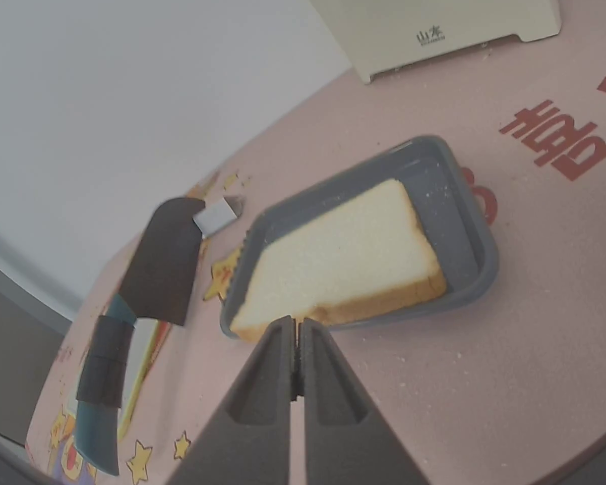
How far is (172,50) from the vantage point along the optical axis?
1.067 ft

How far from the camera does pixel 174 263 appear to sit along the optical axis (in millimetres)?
238

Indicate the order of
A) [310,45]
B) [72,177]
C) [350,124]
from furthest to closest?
[72,177], [310,45], [350,124]

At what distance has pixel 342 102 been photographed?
290 mm

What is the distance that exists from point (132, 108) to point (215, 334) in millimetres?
453

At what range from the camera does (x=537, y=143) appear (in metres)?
0.101

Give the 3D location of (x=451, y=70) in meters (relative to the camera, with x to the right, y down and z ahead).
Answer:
(0.135, -0.146, 0.181)

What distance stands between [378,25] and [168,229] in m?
0.295

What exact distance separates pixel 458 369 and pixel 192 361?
0.566 ft

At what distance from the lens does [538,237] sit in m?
0.086

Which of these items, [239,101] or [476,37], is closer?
[476,37]

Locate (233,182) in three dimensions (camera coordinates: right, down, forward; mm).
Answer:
(-101, -85, 365)

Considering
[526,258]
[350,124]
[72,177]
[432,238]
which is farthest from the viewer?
[72,177]

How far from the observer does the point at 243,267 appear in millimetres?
192

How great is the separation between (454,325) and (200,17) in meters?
0.473

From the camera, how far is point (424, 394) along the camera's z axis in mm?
88

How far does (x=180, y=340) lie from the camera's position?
20.9 cm

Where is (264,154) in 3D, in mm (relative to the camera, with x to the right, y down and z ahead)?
(-54, -123, 351)

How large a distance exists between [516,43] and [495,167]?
0.148 meters

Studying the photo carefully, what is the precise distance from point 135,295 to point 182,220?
0.106 metres

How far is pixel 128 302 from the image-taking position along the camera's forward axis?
0.183 m

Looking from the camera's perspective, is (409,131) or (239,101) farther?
(239,101)

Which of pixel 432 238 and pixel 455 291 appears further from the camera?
pixel 432 238
